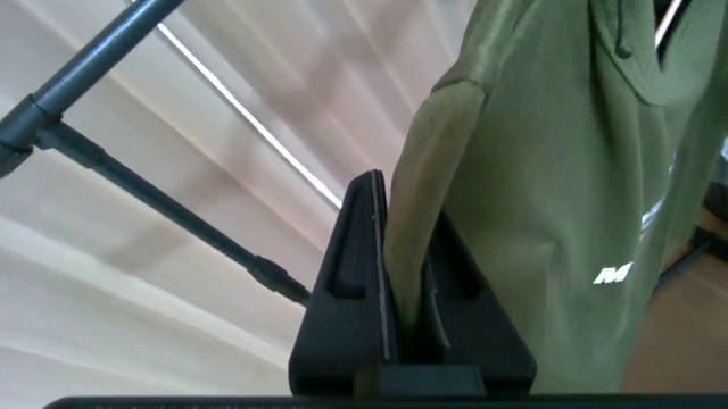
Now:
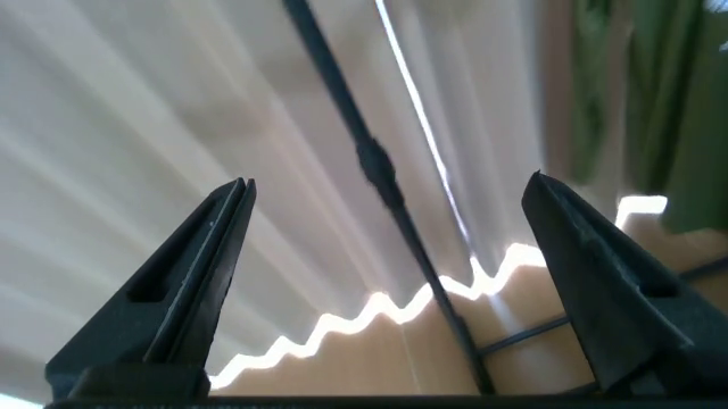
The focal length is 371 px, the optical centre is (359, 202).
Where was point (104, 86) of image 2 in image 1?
[31, 256]
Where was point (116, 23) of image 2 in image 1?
[29, 203]
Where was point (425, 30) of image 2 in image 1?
[302, 130]
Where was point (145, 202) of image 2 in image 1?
[99, 339]
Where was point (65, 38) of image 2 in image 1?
out of view
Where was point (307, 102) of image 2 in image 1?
[221, 213]
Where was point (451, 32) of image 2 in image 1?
[324, 124]
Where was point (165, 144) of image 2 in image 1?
[104, 285]
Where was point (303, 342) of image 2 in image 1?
out of view
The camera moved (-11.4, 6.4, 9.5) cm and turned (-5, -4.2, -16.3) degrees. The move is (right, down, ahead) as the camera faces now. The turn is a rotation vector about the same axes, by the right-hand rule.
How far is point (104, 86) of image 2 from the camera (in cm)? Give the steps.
Same point in image 1: (31, 256)
Lens distortion: small
Corrected for the turn = (31, 256) rotated by (5, 4.2, 16.3) degrees = (78, 137)
Parallax in y = 137 − 86 = 51 px
Pixels from centre = 137 − 202 = -65 px
Depth = (focal length × move down − pixels from centre × move ahead) ÷ parallax = (371 × 6.4 − (-65) × 9.5) ÷ 51 = (2374.4 − (-617.5)) ÷ 51 = 2991.9 ÷ 51 = 58.7 cm
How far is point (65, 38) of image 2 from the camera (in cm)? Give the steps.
Same point in image 1: out of view, so can't triangulate
Depth ≈ 52.6 cm
